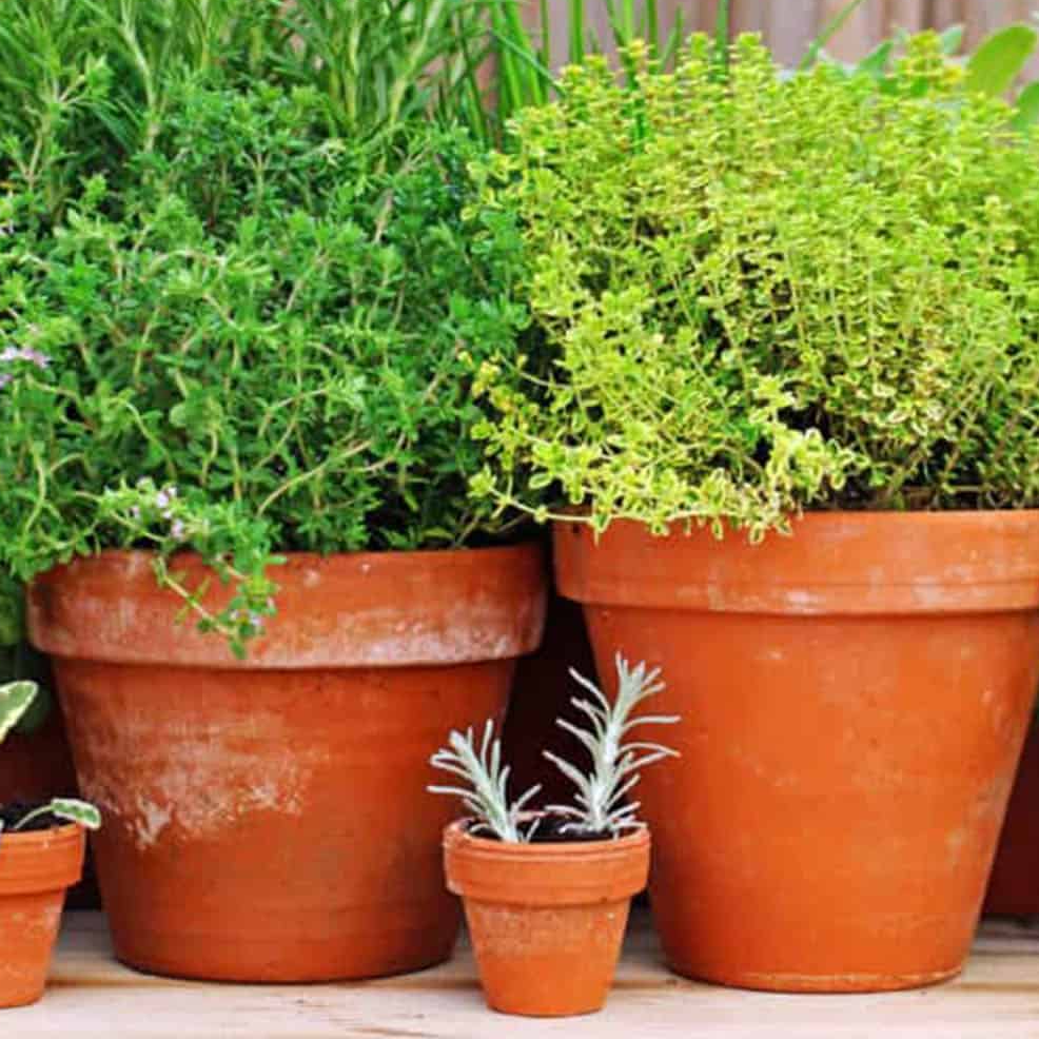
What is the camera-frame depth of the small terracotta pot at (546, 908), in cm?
201.7
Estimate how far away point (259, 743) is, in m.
2.070
